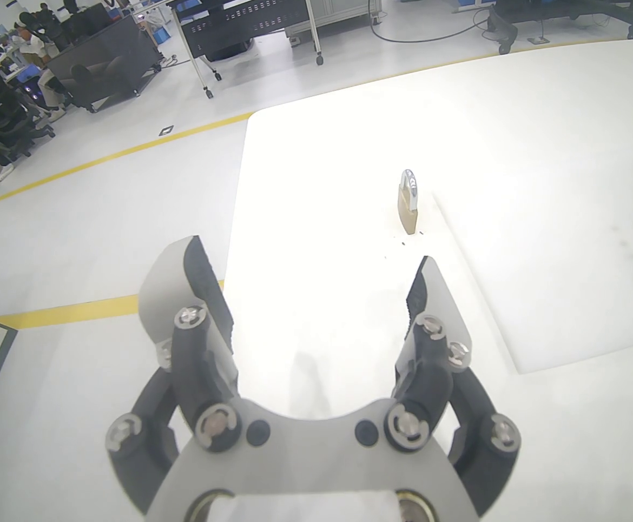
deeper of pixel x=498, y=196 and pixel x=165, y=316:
pixel x=498, y=196
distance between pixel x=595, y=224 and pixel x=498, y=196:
0.09 m
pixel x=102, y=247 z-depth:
1.42 m
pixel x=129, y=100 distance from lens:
2.76 m
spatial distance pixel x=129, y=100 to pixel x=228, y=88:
1.41 m
